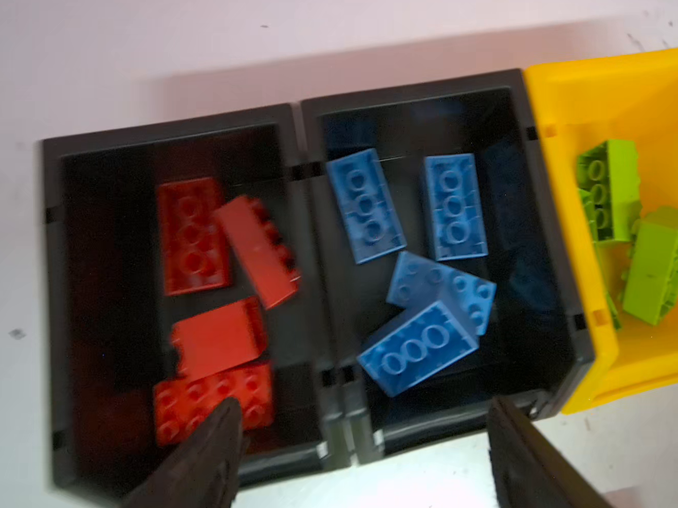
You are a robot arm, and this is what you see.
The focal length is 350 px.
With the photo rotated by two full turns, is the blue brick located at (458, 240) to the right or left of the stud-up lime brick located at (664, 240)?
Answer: Left
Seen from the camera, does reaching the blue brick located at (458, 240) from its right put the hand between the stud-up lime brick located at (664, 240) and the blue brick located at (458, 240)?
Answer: Yes
